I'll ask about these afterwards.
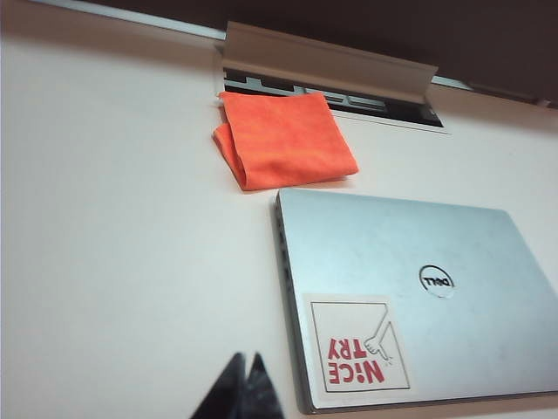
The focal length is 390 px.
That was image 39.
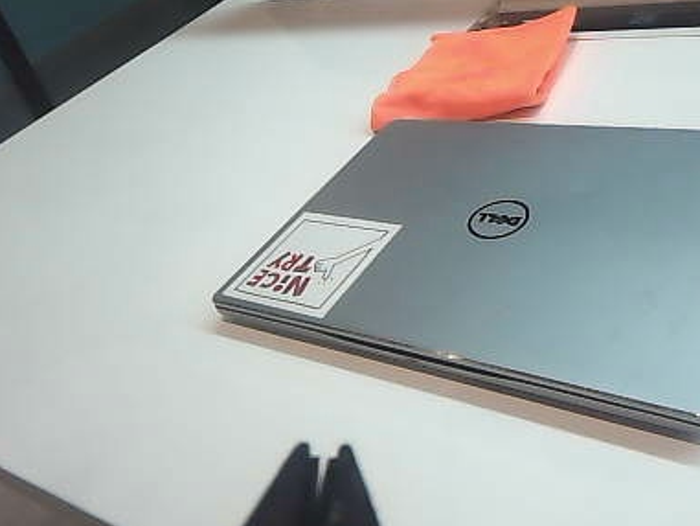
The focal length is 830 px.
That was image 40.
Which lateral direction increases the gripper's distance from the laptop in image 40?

left

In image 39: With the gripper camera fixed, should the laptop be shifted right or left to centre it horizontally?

left

